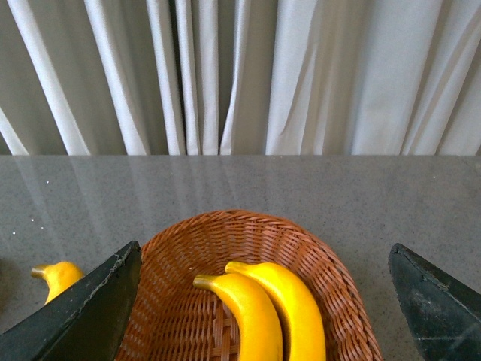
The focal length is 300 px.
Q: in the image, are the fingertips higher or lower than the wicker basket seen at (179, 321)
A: higher
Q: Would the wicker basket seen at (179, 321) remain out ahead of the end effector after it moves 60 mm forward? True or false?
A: true
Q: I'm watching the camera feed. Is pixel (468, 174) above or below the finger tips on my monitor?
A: above
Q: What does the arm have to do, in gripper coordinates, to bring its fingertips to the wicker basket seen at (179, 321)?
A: left: 2.9 in, down: 8.6 in and forward: 5.0 in
